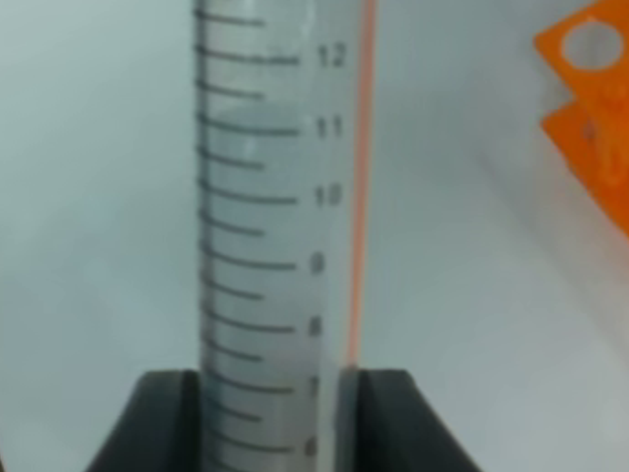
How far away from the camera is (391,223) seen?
1.256ft

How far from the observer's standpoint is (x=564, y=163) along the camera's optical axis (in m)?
0.378

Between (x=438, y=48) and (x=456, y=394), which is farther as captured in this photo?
(x=438, y=48)

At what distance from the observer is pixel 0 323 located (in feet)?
1.312

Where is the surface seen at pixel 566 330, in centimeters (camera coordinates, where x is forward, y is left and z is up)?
(35.7, -7.8, -2.9)

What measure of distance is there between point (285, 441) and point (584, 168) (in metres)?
0.285

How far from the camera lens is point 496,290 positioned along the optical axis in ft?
1.202

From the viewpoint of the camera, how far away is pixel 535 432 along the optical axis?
347mm

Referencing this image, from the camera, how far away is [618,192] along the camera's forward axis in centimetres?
36.1

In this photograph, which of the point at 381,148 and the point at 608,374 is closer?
the point at 608,374

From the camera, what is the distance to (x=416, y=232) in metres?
0.380

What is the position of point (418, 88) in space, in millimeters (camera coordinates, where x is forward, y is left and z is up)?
(401, -37, 53)

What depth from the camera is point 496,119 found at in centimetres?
39.0

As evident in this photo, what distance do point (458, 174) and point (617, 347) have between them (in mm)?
77

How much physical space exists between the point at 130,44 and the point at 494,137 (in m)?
0.150

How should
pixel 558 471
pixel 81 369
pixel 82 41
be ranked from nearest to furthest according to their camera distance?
pixel 558 471, pixel 81 369, pixel 82 41

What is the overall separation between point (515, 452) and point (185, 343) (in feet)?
0.374

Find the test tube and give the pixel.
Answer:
[274,132]
